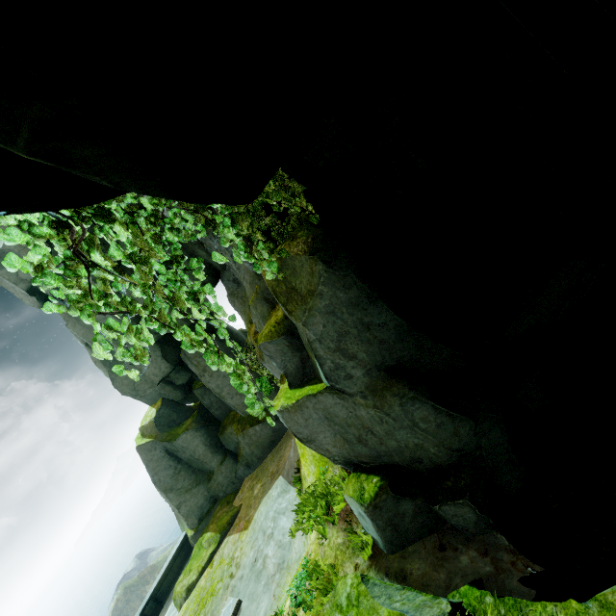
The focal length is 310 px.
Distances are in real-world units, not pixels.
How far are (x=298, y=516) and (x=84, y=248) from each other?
26.8 feet

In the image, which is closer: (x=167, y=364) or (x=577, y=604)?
(x=577, y=604)

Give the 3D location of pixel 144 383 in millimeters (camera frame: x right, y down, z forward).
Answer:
(-9303, 4308, 17562)

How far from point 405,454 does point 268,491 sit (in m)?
9.45

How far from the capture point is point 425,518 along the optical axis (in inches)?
187

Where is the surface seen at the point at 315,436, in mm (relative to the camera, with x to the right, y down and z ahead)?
(130, 2316, 5551)

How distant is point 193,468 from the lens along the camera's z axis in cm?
1659

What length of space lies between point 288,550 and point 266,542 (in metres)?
1.55

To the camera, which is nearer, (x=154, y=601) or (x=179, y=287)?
(x=179, y=287)

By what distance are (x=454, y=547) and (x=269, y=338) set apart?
421 cm

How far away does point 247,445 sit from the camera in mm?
15281

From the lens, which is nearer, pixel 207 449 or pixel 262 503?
pixel 262 503

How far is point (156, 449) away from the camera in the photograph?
53.4 ft

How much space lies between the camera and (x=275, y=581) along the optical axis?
27.0 ft

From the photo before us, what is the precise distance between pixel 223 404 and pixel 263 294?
40.7ft

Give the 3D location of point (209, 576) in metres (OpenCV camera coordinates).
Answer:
(-3.72, 10.11, 11.62)

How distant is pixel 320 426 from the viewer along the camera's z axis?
17.7ft

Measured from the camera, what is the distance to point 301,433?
5645 millimetres

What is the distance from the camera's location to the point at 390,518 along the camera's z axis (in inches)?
184

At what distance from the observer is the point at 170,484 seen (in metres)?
16.0

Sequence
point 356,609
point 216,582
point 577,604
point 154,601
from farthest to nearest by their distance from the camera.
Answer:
point 154,601
point 216,582
point 356,609
point 577,604

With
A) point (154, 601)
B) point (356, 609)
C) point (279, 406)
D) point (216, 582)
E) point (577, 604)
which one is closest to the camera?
point (577, 604)

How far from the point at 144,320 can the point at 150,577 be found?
188 feet
